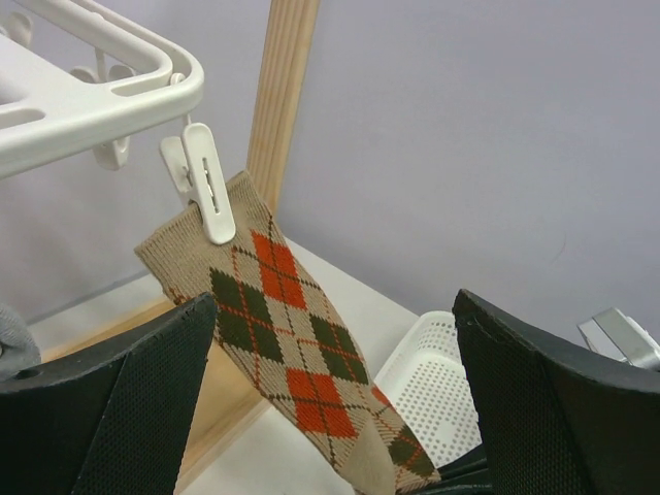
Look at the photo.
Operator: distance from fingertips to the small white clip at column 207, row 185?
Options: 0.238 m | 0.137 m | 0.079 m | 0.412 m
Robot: 0.079 m
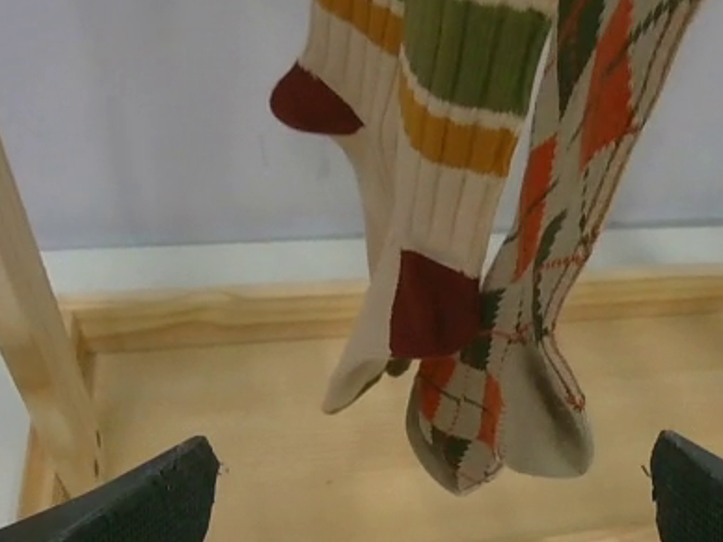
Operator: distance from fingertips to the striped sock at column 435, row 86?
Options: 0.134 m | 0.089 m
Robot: 0.134 m
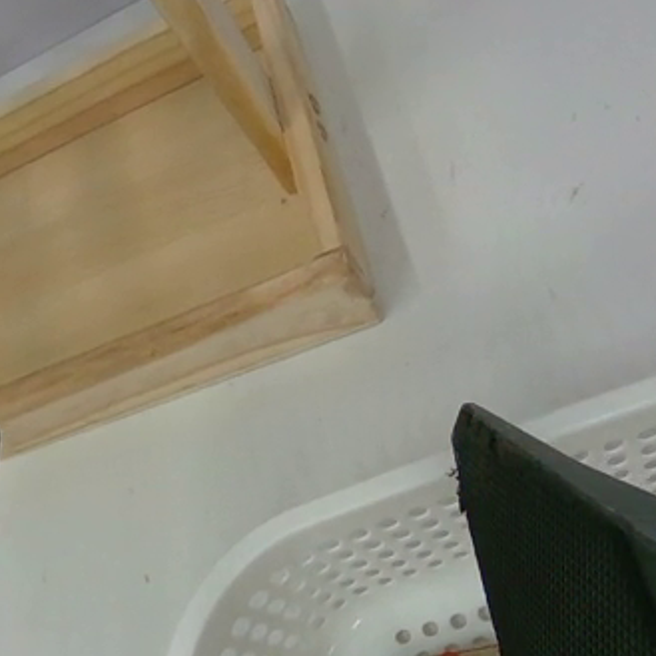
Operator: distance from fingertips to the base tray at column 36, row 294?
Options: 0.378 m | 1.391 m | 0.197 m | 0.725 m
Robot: 0.378 m
